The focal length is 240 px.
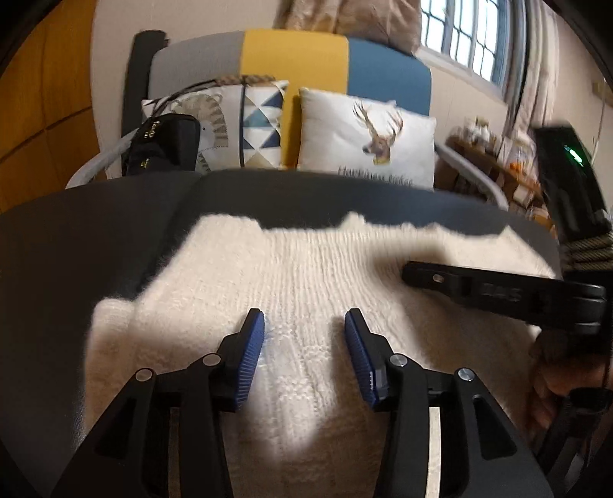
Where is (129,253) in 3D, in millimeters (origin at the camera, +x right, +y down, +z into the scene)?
(-171, -2, 189)

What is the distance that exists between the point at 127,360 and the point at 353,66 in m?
0.94

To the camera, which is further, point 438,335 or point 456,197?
point 456,197

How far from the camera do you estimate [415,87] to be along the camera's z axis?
0.68 metres

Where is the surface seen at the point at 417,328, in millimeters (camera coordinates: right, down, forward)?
(72, 45, 130)

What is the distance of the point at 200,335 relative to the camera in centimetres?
11.3

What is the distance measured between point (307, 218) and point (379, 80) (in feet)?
2.56

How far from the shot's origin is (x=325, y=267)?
0.539 feet

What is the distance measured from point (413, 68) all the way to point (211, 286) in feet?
3.42

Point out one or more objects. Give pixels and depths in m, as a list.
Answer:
- triangle pillow (264, 123): 0.612 m

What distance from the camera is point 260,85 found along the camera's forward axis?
0.57m

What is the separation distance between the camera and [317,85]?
0.65 meters

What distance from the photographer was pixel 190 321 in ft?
0.39

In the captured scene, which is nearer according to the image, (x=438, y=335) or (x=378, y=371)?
(x=378, y=371)

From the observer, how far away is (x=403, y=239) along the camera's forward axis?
0.635 ft

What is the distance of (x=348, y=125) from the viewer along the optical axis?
24.85 inches

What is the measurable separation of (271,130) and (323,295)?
64.2cm

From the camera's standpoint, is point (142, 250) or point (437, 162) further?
point (437, 162)
